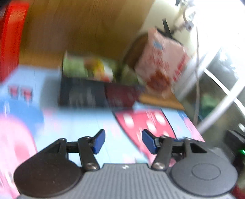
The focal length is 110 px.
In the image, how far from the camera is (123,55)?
15.43 inches

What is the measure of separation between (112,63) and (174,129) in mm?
289

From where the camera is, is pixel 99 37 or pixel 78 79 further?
pixel 99 37

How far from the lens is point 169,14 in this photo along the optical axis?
0.300m

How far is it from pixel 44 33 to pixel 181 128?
55.2 cm

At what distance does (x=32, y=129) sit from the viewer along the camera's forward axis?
5.46 inches

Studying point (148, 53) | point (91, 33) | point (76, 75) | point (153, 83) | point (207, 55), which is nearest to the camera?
point (76, 75)

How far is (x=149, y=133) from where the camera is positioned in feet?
0.397

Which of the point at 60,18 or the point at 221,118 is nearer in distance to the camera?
the point at 60,18

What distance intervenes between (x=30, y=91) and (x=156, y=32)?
0.412m

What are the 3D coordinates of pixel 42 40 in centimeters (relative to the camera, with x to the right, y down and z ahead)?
(-24.6, -19.3, 22.9)

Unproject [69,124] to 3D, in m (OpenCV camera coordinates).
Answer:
(-0.102, 0.036, 0.189)

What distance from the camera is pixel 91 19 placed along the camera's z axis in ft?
0.811

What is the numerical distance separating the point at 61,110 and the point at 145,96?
0.284 metres

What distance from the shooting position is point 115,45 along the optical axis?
34.5 cm

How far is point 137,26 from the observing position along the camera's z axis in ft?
0.999

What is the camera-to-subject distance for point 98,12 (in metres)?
0.237
